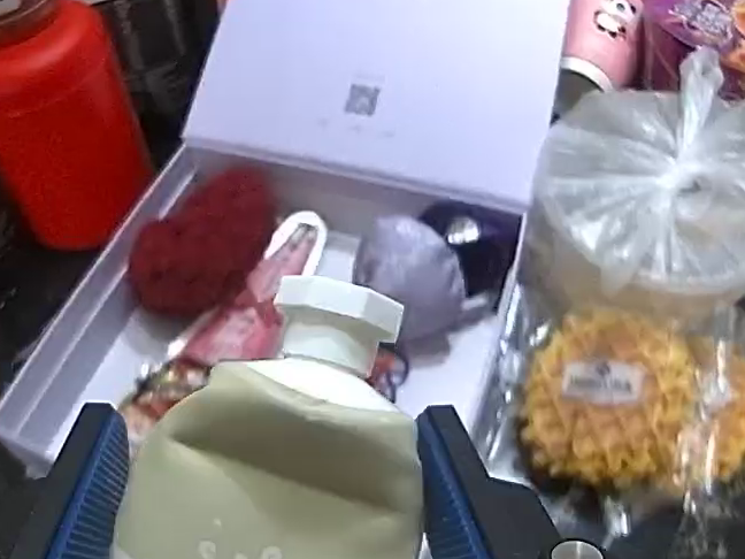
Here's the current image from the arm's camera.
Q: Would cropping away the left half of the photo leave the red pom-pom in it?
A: No.
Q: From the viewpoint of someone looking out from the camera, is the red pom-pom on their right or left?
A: Left.
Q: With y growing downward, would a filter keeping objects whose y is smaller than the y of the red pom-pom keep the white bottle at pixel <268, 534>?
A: No.
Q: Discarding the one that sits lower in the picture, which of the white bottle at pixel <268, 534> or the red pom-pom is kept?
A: The red pom-pom.
